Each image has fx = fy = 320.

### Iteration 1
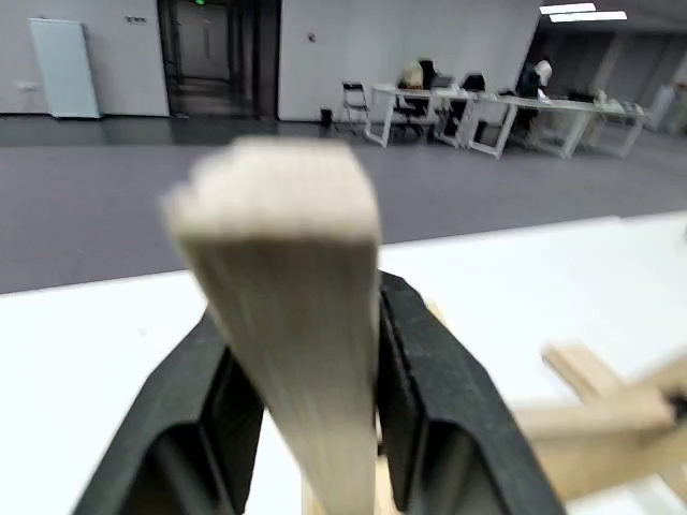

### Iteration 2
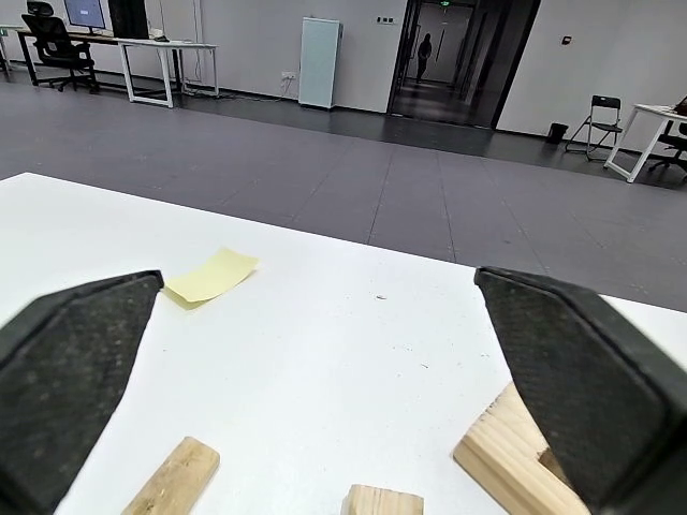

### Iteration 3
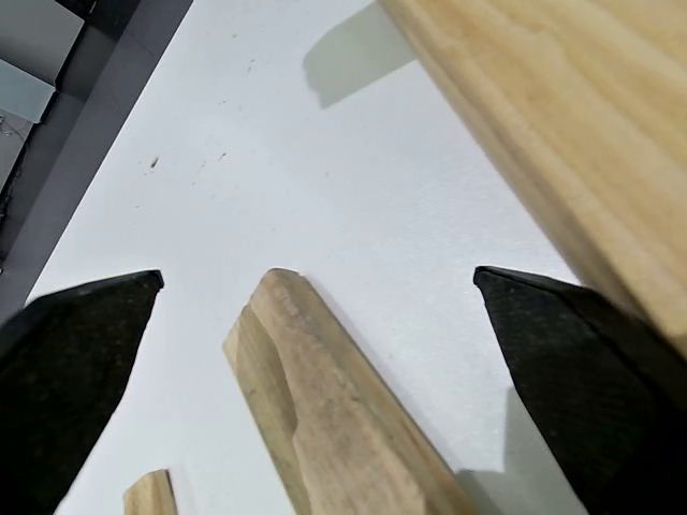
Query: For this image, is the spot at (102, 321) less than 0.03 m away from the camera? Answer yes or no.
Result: No.
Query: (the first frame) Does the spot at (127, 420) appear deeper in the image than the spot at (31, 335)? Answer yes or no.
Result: No.
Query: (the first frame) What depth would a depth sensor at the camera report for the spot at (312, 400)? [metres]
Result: 0.063
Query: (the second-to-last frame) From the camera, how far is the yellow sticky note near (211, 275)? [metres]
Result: 0.323
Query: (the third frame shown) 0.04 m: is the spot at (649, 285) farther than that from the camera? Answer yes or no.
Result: Yes.
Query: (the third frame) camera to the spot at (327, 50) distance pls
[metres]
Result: 0.175
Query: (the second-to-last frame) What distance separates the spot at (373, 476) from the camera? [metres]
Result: 0.188
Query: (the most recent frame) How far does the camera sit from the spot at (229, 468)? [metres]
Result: 0.144
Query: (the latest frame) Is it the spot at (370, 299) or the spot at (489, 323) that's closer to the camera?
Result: spot at (489, 323)
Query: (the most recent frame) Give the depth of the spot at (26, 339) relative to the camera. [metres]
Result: 0.054
